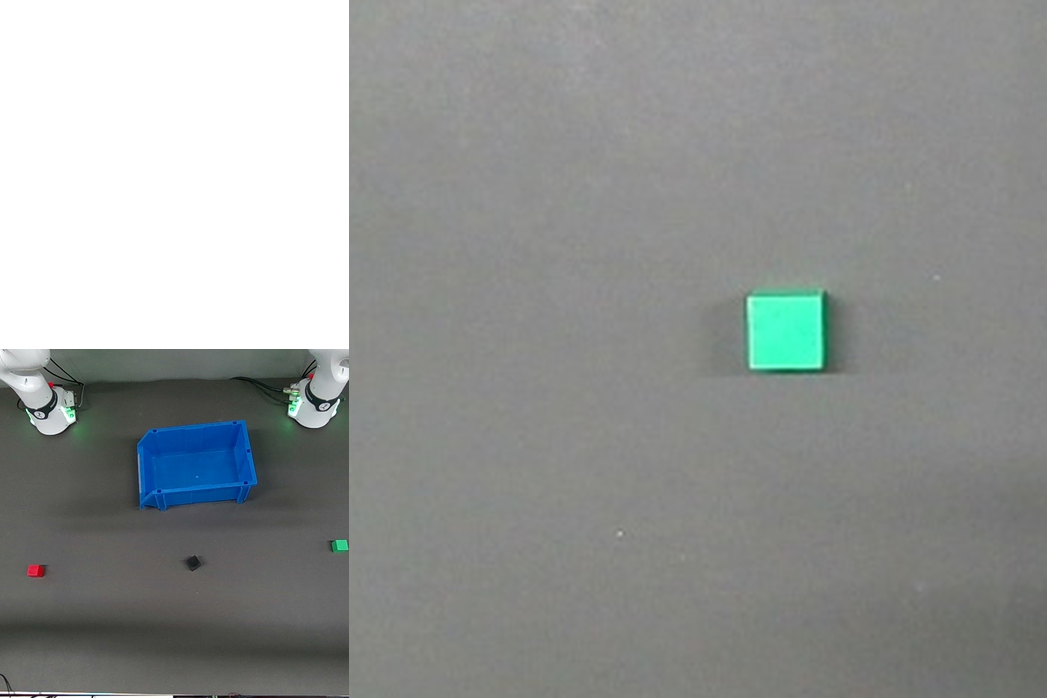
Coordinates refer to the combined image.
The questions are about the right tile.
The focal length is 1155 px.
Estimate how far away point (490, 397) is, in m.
0.595
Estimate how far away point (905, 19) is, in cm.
55.6
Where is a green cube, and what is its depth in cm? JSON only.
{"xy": [786, 331], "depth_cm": 55.3}
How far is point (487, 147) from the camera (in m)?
0.573
